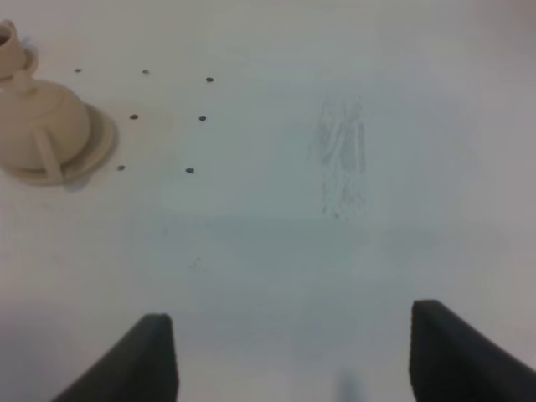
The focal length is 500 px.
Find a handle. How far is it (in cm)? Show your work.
Pixel: (53, 167)
Edges: (39, 129), (58, 184)
Size in the image = sqrt((58 - 39)**2 + (184 - 129)**2) = 58 px
Physical size ~ 5.3 cm
Depth = focal length * physical size / size in the image = 500 * 5.3 / 58 = 45.7 cm
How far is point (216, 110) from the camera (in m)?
0.530
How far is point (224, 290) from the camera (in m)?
0.399
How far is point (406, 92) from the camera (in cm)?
53.7
